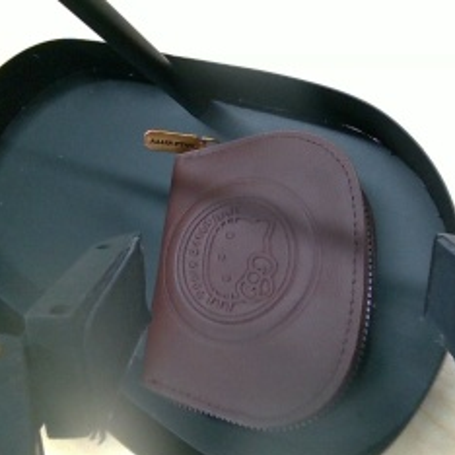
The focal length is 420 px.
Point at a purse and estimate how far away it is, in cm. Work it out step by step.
Pixel: (265, 282)
Edge pixels: (242, 424), (288, 132)
Apparent size = √((288 - 242)² + (424 - 132)²) = 296 px
Actual size ≈ 10.5 cm
Distance from the camera = focal length · actual size / apparent size = 420 · 10.5 / 296 = 14.9 cm
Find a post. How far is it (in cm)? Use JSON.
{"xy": [119, 39], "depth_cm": 16.5}
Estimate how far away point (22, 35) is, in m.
0.309
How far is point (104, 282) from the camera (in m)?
0.080
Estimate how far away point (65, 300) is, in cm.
7.2
